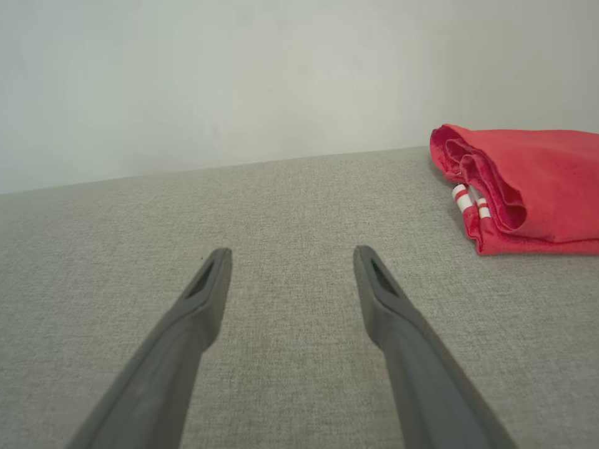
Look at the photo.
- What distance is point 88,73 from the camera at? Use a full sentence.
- The z-distance from the camera to point 88,73 is 18.1 inches.
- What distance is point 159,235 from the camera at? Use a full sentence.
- The z-distance from the camera to point 159,235 is 9.2 inches.
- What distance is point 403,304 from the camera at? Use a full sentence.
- The z-distance from the camera to point 403,304 is 3.3 inches.
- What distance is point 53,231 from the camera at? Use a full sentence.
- The z-distance from the camera to point 53,231 is 10.2 inches.
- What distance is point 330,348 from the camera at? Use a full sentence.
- The z-distance from the camera to point 330,348 is 5.6 inches.
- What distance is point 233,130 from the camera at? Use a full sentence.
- The z-distance from the camera to point 233,130 is 19.7 inches.
